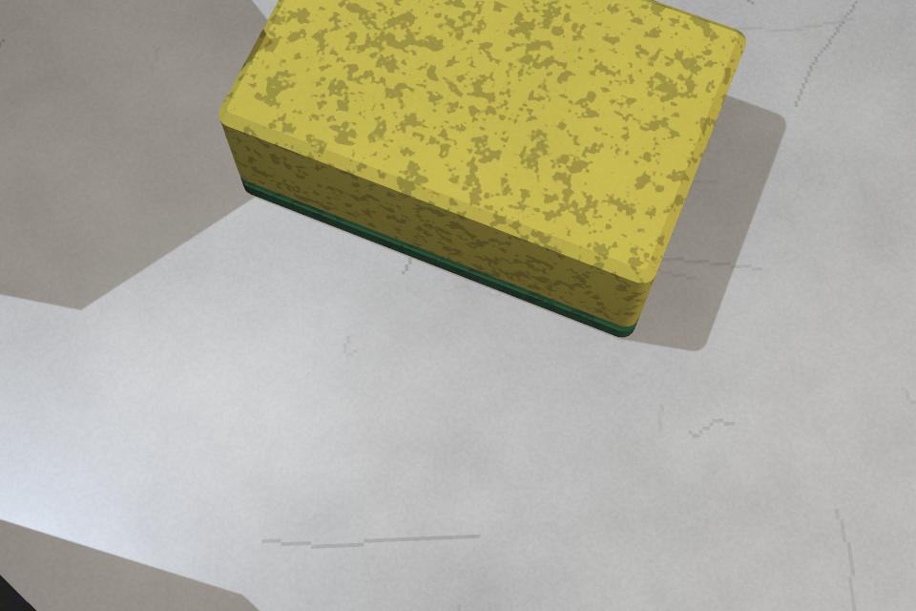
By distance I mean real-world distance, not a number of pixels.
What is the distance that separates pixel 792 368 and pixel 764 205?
38 millimetres

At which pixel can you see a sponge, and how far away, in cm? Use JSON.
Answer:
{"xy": [489, 135], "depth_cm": 25.7}

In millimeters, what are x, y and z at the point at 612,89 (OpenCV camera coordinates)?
(31, -43, 260)

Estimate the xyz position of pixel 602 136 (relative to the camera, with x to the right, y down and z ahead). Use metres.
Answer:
(0.028, -0.033, 0.257)

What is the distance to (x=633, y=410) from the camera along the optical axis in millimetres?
274

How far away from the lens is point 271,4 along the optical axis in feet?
1.010

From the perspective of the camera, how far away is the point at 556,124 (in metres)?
0.258

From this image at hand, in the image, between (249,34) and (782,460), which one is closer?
(782,460)

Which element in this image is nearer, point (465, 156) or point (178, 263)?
point (465, 156)

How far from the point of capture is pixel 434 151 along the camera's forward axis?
256 millimetres

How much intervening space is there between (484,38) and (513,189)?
1.33 inches

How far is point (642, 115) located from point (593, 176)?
0.017m

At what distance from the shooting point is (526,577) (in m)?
0.262

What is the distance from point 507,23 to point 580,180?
0.124ft

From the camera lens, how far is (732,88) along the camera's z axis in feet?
0.985

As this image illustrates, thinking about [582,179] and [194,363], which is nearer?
[582,179]

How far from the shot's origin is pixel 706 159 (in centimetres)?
29.4

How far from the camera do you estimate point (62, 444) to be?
27.2 cm
